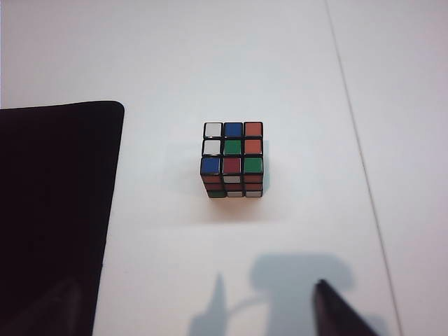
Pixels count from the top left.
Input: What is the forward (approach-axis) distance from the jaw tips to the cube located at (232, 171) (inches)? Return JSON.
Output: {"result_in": 7.0}
